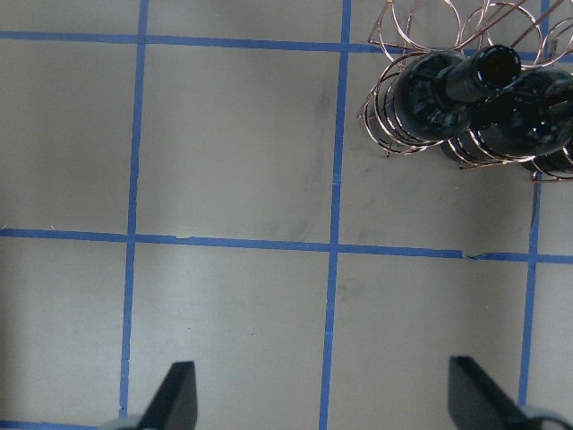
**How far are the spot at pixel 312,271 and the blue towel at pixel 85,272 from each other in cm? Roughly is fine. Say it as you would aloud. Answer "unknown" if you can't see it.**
unknown

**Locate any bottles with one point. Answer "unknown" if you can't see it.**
439,90

